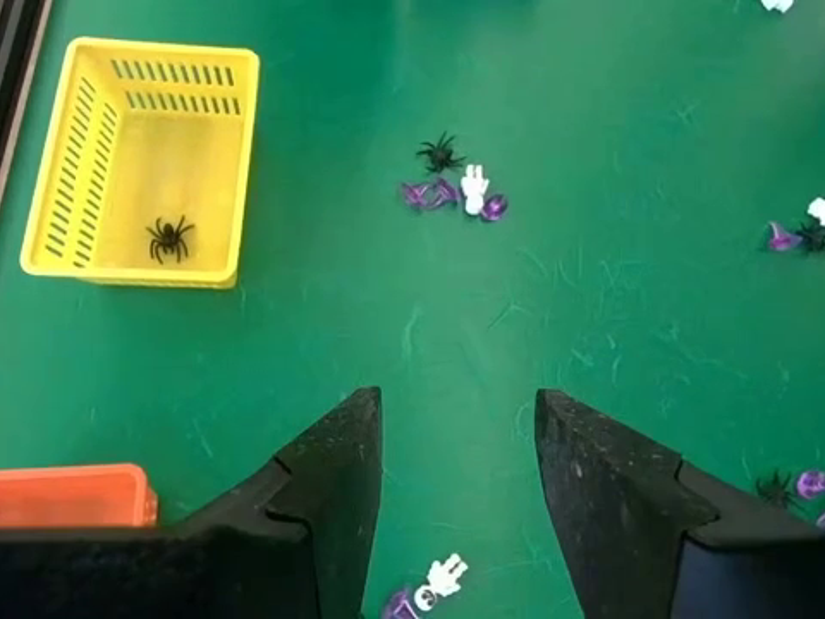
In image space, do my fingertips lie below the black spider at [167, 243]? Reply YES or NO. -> YES
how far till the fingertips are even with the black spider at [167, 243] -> Around 25.6cm
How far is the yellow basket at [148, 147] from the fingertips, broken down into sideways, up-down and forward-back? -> Left: 18.9cm; up: 3.4cm; forward: 29.5cm
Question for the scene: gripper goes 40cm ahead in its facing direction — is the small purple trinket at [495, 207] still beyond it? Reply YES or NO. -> NO
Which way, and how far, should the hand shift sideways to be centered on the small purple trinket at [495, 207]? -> Right: 4.9cm
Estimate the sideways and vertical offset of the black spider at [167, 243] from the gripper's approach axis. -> Left: 16.8cm; down: 2.3cm
